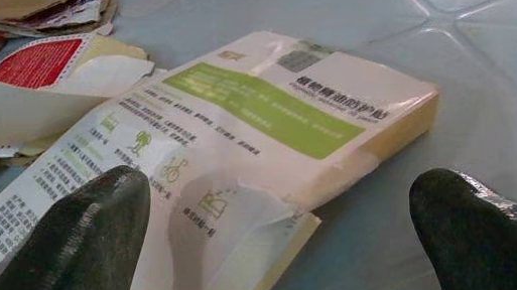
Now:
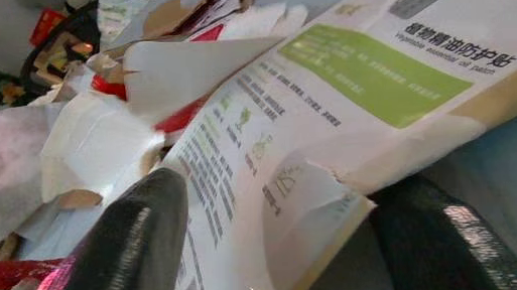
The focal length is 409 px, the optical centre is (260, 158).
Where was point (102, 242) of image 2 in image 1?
on the gripper
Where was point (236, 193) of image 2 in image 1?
hidden
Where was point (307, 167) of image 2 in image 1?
moved
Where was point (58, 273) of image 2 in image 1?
on the gripper
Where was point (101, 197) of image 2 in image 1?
out of view
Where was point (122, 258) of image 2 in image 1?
on the gripper
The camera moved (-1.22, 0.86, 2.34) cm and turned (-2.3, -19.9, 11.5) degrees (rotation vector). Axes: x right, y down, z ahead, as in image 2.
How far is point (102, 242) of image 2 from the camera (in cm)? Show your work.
Same point in image 1: it moves with the camera, so can't triangulate
Depth by eye ≈ 6.8 cm
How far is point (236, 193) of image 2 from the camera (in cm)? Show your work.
Same point in image 1: hidden, so can't triangulate
Depth by eye ≈ 12.3 cm
